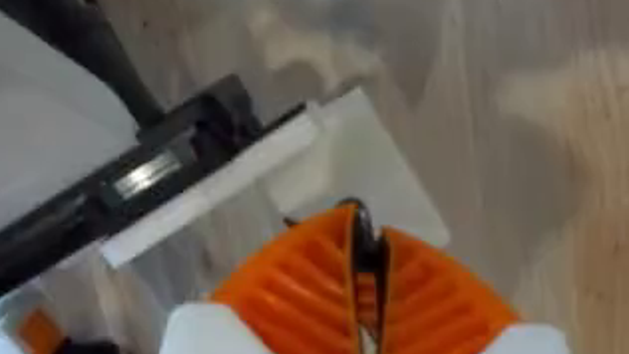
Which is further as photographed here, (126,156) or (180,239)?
(180,239)

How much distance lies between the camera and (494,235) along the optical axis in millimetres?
392

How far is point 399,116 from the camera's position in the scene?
1.261 feet

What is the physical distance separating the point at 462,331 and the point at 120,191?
0.326 ft

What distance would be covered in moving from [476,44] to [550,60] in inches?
1.50

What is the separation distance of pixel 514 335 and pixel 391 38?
0.791 ft

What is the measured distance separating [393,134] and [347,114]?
181 mm

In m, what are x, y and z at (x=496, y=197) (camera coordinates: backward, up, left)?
(-0.387, -0.011, -0.098)

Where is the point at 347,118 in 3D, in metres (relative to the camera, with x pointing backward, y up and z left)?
(-0.209, 0.016, -0.009)

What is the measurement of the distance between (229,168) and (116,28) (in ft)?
0.72

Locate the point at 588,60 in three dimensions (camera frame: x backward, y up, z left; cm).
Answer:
(-36.7, 5.9, -13.8)

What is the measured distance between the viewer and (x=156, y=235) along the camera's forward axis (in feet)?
0.67

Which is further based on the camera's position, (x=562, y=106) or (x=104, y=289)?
(x=104, y=289)

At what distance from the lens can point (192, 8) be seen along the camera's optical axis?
1.267ft

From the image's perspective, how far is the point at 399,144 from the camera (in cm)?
38.7

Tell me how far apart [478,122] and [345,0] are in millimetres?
92

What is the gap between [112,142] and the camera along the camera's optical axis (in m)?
0.19

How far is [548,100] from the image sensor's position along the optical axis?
373 millimetres

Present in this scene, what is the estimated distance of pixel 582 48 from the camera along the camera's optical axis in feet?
1.20

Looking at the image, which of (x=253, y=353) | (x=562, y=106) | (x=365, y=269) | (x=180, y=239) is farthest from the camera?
(x=180, y=239)

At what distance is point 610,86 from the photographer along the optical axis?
368 millimetres

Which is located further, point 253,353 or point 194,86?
point 194,86

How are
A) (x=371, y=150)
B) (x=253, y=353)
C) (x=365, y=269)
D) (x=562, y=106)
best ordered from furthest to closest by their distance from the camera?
(x=562, y=106) → (x=371, y=150) → (x=365, y=269) → (x=253, y=353)
